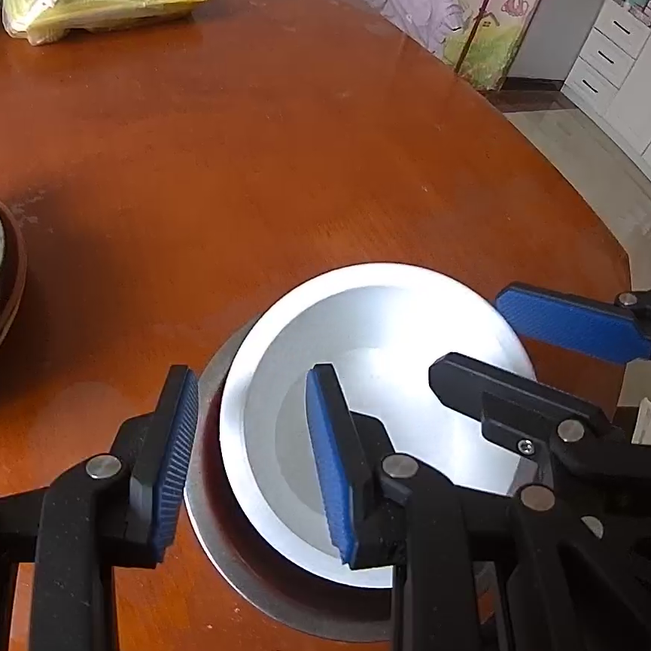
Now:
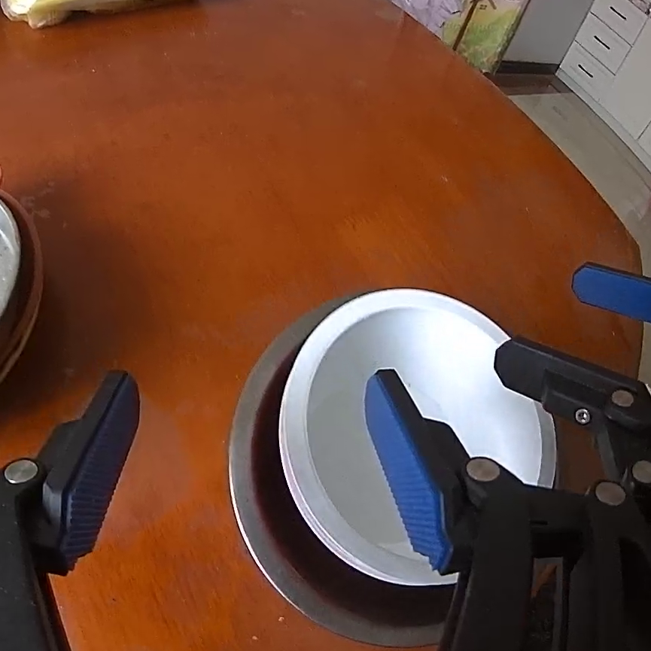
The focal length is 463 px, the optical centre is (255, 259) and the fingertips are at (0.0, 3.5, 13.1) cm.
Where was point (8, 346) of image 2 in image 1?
out of view
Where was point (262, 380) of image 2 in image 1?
[217, 374]
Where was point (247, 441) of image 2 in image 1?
[199, 434]
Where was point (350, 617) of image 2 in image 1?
[302, 611]
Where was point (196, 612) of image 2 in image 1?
[152, 597]
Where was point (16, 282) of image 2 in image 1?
out of view
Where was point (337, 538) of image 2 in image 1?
[272, 532]
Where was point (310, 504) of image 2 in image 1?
[246, 498]
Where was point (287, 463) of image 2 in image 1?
[226, 457]
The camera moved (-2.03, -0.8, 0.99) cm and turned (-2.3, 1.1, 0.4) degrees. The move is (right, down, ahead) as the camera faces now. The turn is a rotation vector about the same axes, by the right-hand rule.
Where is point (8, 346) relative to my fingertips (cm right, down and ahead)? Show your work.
In image 1: out of view, so can't triangulate
Estimated depth ≈ 16.4 cm
Right of the camera ≈ -9.9 cm
Down from the camera ≈ 3.5 cm
Offset = (right, down, depth) - fingertips = (-9.9, 3.5, 16.4) - (0.0, 3.5, 13.1) = (-9.9, 0.0, 3.3) cm
Between the fingers? no
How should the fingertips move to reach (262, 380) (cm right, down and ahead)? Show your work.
In image 1: (217, 374)
Lens distortion: small
Without the rotation = (217, 374) rotated by (2.3, -1.1, -0.4) degrees = (209, 355)
Parallax in x = 209 - 262 = -53 px
Pixels from centre = 209 - 255 = -46 px
Depth = (focal length * move right - pixels from centre * move ahead) / parallax = (463 * (-2.03) - (-46) * 0.99) / (-53) = (-939.89 - (-45.54)) / (-53) = -894.35 / (-53) = 16.9 cm
Right of the camera = (x - centre x) * depth / focal length = (262 - 255) * 16.9 / 463 = 0.3 cm
Down from the camera = (y - centre y) * depth / focal length = (380 - 259) * 16.9 / 463 = 4.4 cm
Offset = (right, down, depth) - fingertips = (0.3, 4.4, 16.9) - (0.0, 3.5, 13.1) = (0.3, 0.9, 3.8) cm
Between the fingers? no
